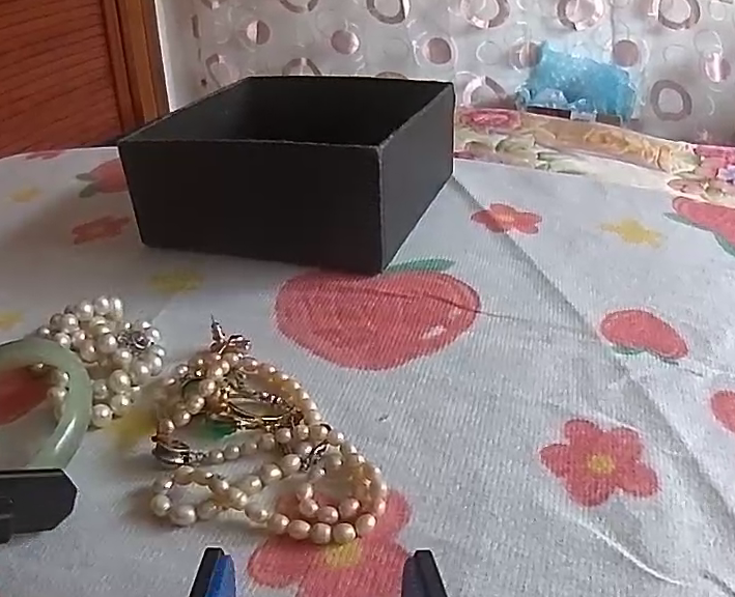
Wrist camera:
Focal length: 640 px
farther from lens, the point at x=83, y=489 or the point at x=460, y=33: The point at x=460, y=33
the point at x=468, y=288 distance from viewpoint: 26.1 cm
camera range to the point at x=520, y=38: 196.1 cm
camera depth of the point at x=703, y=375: 20.9 cm
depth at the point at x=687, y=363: 21.5 cm
